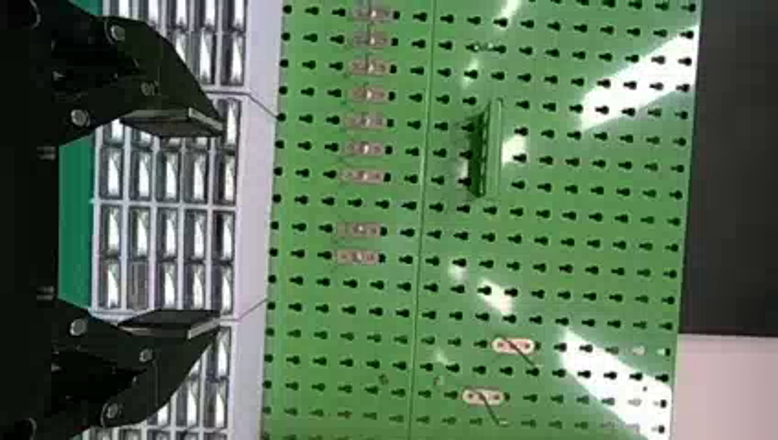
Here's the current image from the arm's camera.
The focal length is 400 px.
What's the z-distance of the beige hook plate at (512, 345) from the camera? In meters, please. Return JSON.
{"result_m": 0.733}
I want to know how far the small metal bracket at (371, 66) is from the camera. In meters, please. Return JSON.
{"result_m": 0.725}
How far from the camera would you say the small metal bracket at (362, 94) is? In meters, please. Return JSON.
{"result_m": 0.726}
